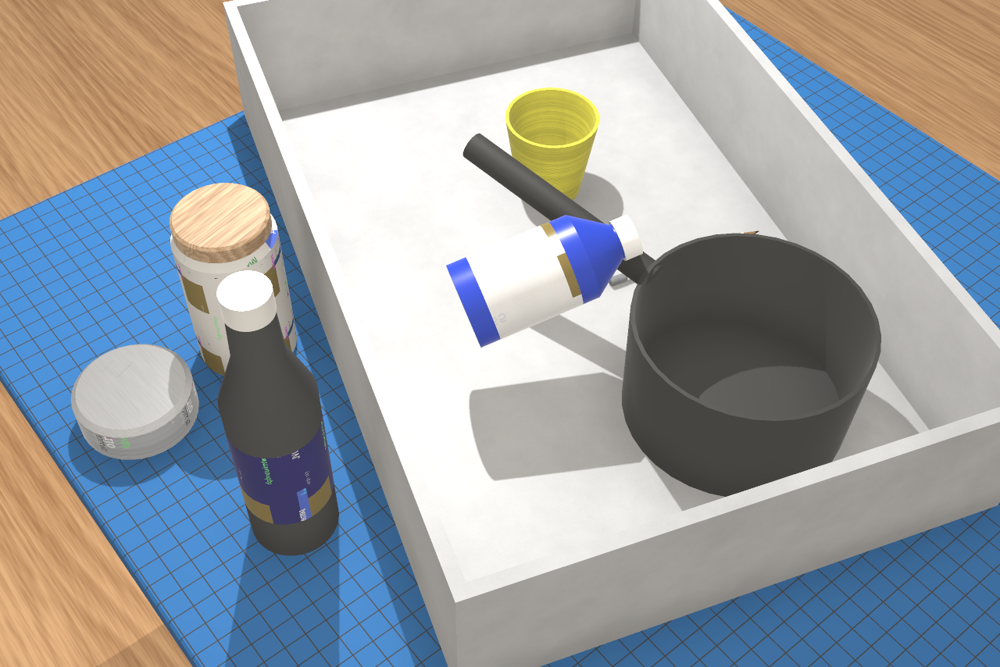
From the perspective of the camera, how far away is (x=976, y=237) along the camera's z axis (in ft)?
3.304

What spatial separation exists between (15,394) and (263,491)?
0.265 m

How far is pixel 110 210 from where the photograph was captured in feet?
3.335

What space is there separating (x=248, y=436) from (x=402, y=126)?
467mm

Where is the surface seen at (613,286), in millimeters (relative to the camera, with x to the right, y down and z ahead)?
(92, -38, 962)

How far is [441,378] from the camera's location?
2.945ft

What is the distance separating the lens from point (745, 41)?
3.228ft

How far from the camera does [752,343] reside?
91.9cm

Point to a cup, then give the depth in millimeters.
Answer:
(553, 127), 1027 millimeters

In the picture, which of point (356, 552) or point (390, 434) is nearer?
point (390, 434)

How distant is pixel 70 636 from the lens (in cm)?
148.9

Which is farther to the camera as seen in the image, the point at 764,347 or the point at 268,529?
the point at 764,347

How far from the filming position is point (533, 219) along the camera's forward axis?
1.011m

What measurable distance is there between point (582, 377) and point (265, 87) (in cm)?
33.7

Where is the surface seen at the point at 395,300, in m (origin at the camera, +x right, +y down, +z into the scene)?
(-0.083, -0.026, 0.949)

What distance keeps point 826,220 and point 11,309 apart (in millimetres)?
646

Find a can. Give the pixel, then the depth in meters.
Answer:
(135,401), 0.840 meters

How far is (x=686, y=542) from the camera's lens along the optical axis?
0.696m

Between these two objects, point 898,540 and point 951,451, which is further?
point 898,540
